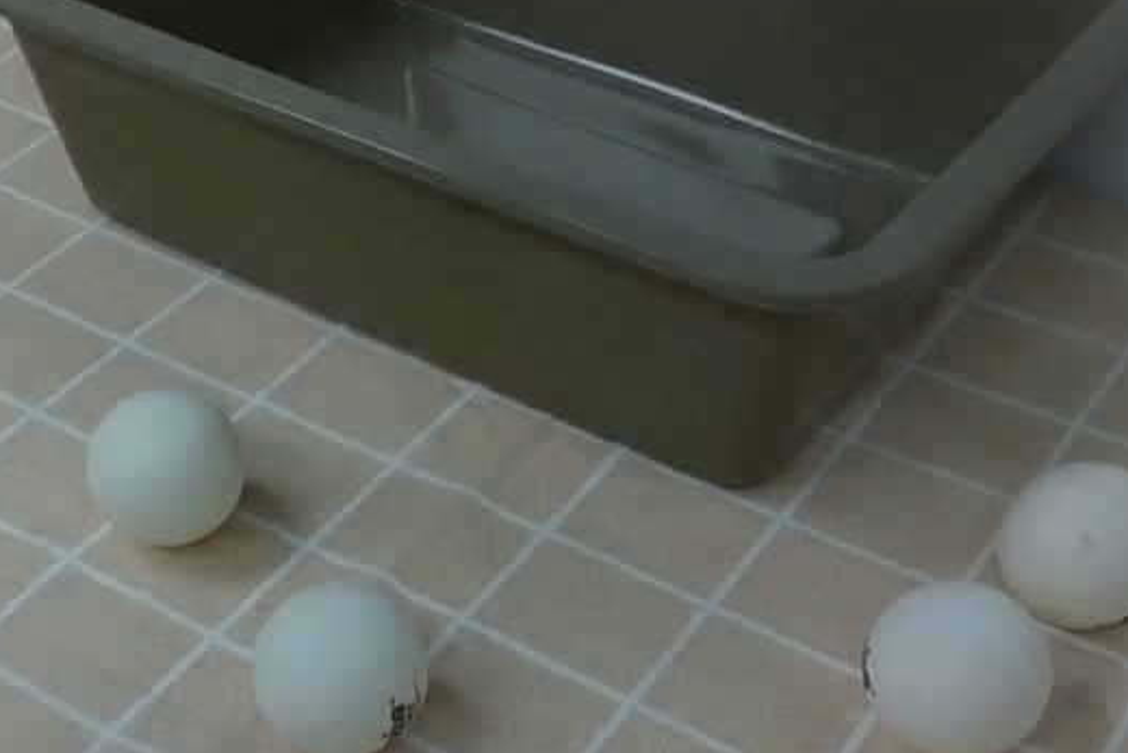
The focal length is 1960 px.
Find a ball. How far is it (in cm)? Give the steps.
Location: (959, 654)
Edges: (864, 672), (1050, 672)
Span in pixels = 1050 − 864 = 186 px
Physical span ≈ 3.9 cm
Depth = focal length × physical span ÷ span in pixels = 1960 × 3.9 ÷ 186 = 41.1 cm
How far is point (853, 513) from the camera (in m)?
0.510
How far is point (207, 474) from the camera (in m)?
0.489
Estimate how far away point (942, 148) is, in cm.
61.1
